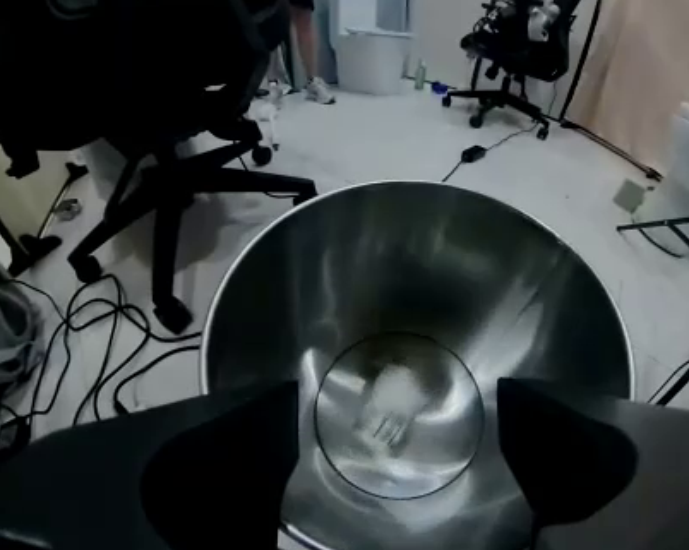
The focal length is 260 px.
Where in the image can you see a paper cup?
(386, 408)

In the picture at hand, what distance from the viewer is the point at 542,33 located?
0.641 meters

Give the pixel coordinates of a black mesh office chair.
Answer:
(115, 40)

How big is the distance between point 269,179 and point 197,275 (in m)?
0.255

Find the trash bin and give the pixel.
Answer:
(544, 314)

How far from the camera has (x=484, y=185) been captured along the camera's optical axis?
70.2cm

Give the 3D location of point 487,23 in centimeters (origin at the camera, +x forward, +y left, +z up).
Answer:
(75.6, -59.6, 118.4)

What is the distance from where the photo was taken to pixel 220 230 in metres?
0.630

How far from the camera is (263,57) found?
299 mm

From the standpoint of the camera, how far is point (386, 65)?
1.299 meters

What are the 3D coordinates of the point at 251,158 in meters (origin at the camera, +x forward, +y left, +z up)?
(0.873, 0.344, 0.403)

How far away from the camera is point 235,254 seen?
57.2cm

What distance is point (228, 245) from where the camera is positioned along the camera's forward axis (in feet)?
1.944

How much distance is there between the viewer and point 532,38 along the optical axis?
0.682 meters
